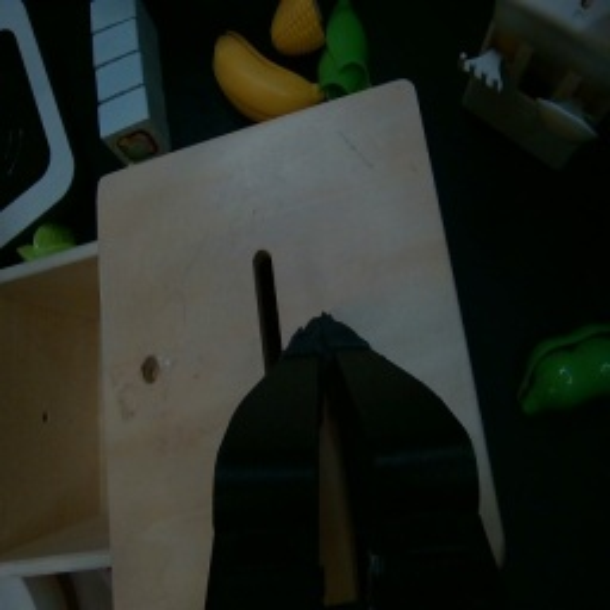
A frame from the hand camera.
0.07 meters: is point (310,189) farther than that from the camera? (yes/no) Yes.
What is the distance between the camera and point (382,144)? 0.141 meters.
Which is closer: point (225,558), point (189,182)? Point (225,558).
How far from the camera would you say point (239,589) is? 0.064 meters.
what is distance between point (177,413) and point (310,189) 0.079 meters.
Work out how far point (198,67) is from the camera's viewpoint. 0.286 meters.
What is the distance between the camera and point (177,413)? 0.136 meters.
Using depth, how far is point (225,558) from point (198,67)? 0.286 meters.
